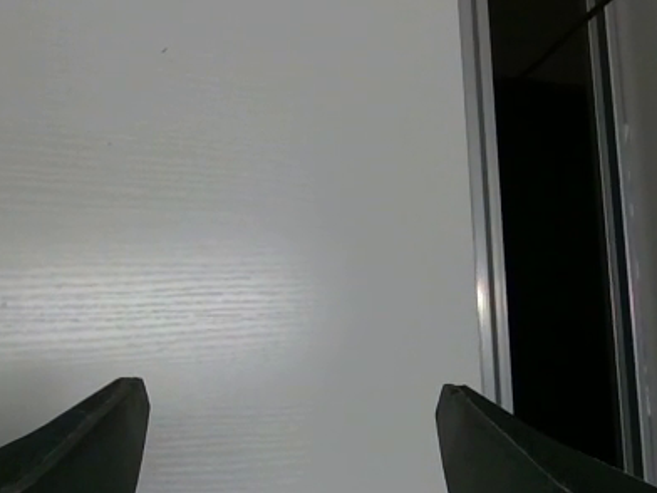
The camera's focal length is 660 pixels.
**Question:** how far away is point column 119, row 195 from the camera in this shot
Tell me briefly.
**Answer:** About 352 millimeters.

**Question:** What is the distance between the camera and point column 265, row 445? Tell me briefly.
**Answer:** The depth is 365 millimeters.

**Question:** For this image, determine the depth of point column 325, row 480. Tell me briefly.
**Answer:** It's about 377 millimeters away.

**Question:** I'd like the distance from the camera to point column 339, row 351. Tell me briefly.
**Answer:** Point column 339, row 351 sits about 392 millimeters away.

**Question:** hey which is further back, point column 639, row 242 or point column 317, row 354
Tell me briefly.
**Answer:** It's point column 639, row 242.

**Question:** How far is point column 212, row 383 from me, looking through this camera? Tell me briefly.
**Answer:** It's about 358 millimeters away.

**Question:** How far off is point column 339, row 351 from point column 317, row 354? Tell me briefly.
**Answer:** I get 14 millimeters.

